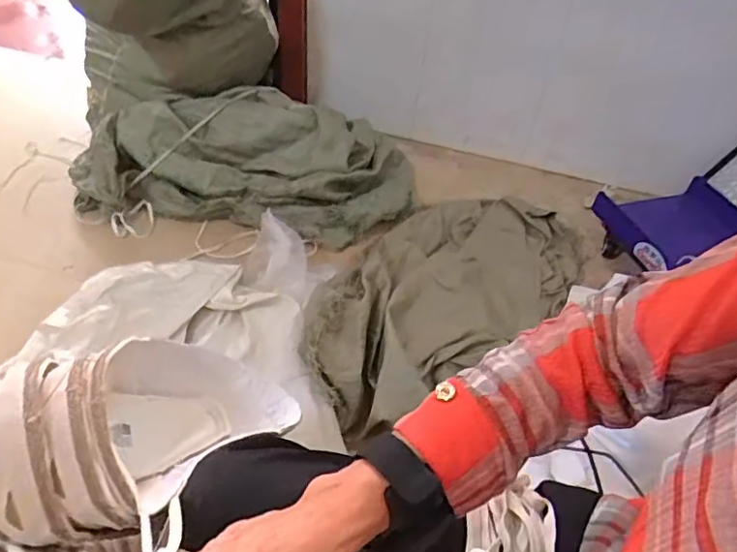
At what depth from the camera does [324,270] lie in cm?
113.4

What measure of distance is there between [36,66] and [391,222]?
4.177ft

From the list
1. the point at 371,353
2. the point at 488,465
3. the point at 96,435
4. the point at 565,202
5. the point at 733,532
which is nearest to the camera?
the point at 733,532

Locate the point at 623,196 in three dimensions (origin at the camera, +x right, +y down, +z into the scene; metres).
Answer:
(0.663, -0.209, 1.435)

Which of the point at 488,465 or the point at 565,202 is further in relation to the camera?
the point at 565,202

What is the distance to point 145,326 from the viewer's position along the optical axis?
0.930 meters

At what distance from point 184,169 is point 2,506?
1009 mm

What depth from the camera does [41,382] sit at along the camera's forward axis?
434 millimetres

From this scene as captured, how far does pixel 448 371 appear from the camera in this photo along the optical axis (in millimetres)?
962

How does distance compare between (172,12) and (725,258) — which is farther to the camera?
(172,12)

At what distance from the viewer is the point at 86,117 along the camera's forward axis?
1.451 metres

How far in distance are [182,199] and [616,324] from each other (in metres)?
1.060

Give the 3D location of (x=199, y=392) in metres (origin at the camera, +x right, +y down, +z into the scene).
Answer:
(-0.174, 0.120, 0.576)

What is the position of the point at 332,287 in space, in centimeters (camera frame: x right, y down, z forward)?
(-6.6, 2.0, 101.5)

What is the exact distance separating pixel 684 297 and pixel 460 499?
174 mm

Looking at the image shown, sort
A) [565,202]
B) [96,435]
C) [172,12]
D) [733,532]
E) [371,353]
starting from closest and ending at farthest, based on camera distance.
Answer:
[733,532]
[96,435]
[371,353]
[172,12]
[565,202]

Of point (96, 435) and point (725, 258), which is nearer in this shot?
point (725, 258)

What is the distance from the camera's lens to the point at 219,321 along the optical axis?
96.0 cm

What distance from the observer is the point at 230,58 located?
56.05 inches

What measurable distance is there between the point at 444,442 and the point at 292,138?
3.441 feet

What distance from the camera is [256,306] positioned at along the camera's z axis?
96.5 centimetres

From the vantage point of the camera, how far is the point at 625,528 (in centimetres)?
38.7

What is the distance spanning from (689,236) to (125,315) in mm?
1172
